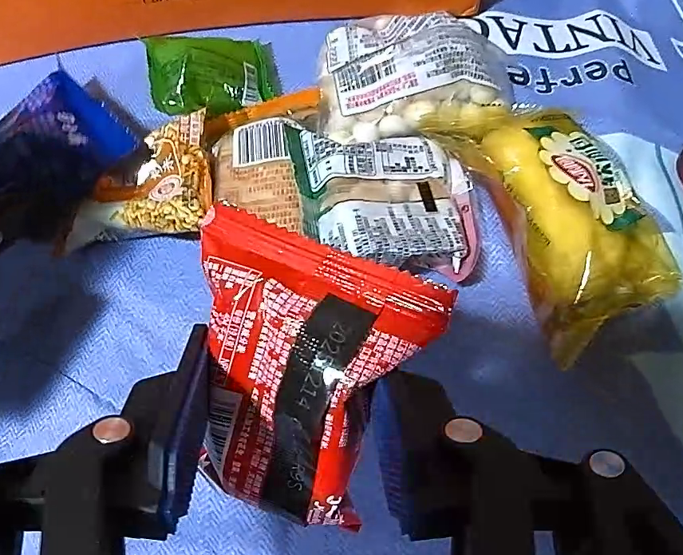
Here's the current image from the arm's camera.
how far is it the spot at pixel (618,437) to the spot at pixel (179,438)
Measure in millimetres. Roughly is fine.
about 153 mm
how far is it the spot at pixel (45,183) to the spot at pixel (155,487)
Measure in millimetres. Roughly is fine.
about 157 mm
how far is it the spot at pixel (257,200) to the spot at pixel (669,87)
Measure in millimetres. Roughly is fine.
about 238 mm
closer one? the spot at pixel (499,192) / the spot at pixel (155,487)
the spot at pixel (155,487)
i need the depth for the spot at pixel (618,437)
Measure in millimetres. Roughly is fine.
about 153 mm
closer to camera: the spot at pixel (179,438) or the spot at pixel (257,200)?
the spot at pixel (179,438)
